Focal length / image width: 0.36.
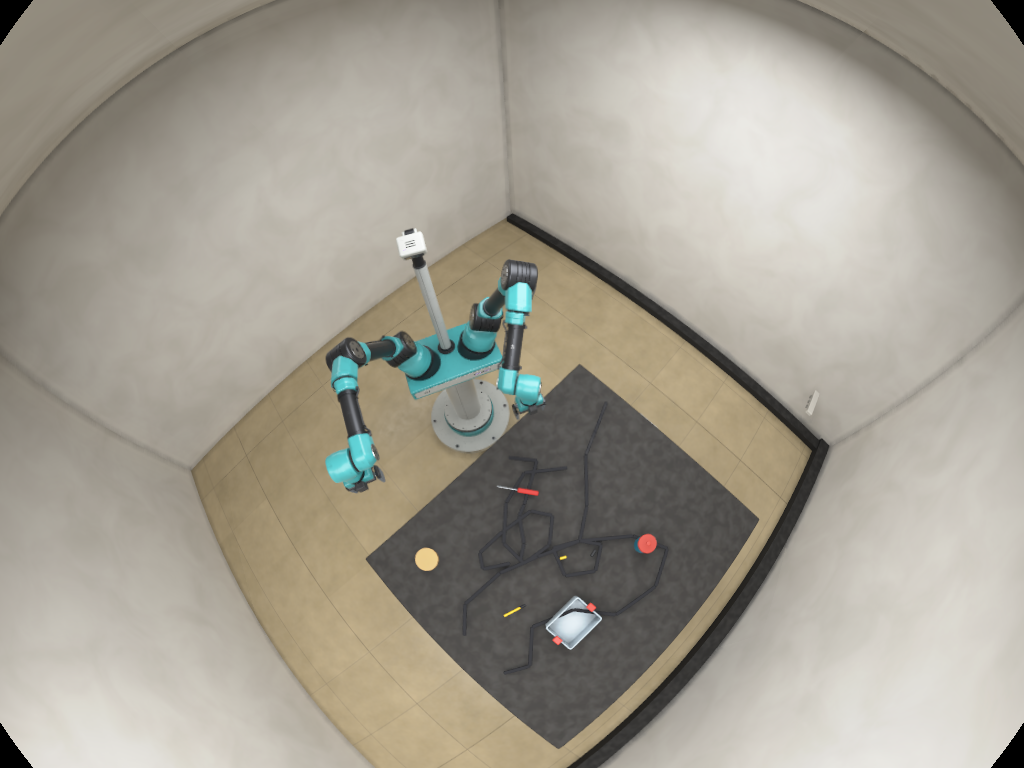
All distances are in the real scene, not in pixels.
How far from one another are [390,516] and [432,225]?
2.341m

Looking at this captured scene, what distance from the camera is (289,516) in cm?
221.6

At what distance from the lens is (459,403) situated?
2.155 metres

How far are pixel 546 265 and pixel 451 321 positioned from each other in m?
1.007

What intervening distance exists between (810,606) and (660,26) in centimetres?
315.3

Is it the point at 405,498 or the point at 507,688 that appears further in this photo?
the point at 405,498

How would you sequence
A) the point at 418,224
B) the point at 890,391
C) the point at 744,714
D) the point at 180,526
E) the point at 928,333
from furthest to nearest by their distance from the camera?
the point at 418,224 → the point at 180,526 → the point at 890,391 → the point at 928,333 → the point at 744,714

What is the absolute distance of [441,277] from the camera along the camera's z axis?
3.174 metres

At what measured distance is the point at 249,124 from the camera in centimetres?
131.4

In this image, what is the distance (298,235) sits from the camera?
207.2 centimetres

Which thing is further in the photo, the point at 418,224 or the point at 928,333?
the point at 418,224

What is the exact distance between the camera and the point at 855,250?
129.1cm

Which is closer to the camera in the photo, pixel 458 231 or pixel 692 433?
pixel 692 433

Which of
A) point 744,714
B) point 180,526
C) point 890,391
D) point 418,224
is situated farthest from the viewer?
point 418,224

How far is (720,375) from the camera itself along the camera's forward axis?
8.572ft

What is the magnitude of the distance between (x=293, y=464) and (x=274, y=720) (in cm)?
183.2

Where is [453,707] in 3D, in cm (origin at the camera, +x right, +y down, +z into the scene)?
(-35.7, 197.2, 162.9)

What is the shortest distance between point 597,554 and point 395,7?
3.163m

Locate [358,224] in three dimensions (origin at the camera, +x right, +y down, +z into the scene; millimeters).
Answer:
(-1129, -1173, 2388)

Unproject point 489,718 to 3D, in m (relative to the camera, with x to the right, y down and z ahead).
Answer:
(-0.136, 2.025, 1.591)

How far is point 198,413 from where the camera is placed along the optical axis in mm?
2185

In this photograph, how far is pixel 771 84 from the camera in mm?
1068

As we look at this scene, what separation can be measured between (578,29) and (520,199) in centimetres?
182.3
